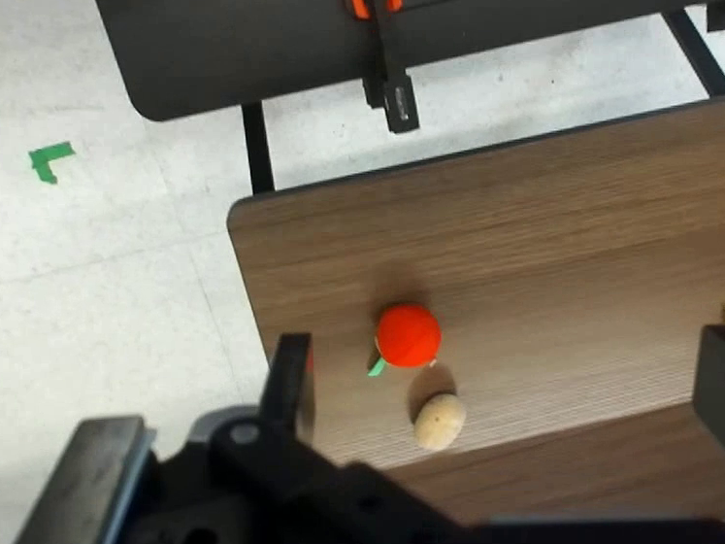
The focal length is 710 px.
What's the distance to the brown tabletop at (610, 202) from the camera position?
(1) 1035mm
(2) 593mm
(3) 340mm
2
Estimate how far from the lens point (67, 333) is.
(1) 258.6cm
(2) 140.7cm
2
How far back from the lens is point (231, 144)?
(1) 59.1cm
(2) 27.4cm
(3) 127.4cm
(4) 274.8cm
3
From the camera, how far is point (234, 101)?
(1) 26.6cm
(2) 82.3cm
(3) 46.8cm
3
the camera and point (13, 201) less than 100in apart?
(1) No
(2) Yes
2
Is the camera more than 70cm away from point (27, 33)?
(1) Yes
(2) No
1
